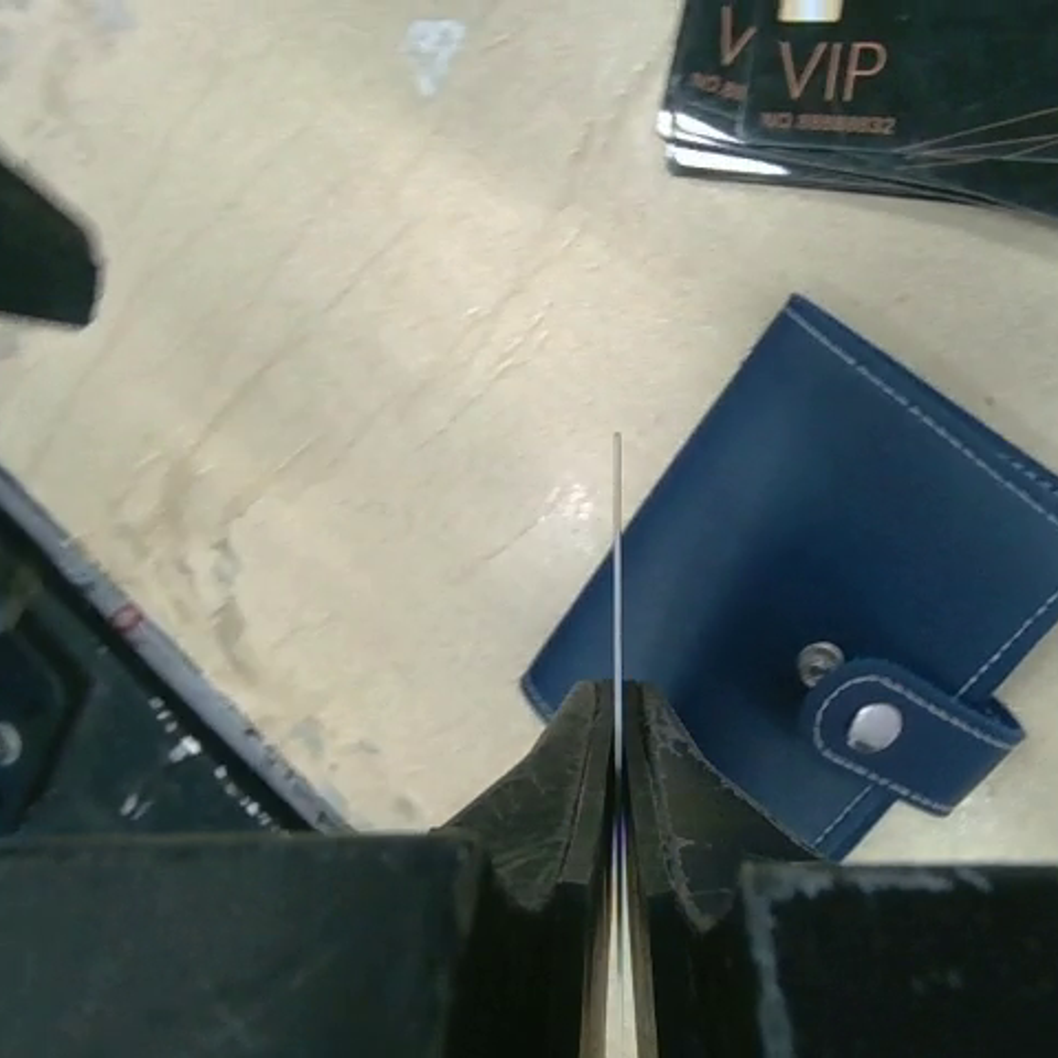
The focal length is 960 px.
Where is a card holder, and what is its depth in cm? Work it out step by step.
Position in the image: (873, 554)
Opposite edges: (666, 472), (1017, 720)
Size in pixels = sqrt((1017 - 666)**2 + (720 - 472)**2) = 430 px
Physical size ~ 8.3 cm
Distance from the camera = focal length * physical size / size in pixels = 960 * 8.3 / 430 = 18.5 cm
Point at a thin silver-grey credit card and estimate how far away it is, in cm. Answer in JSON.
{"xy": [616, 554], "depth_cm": 20.6}
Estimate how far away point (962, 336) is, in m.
0.183
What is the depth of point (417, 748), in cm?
24.9
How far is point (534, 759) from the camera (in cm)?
10.5
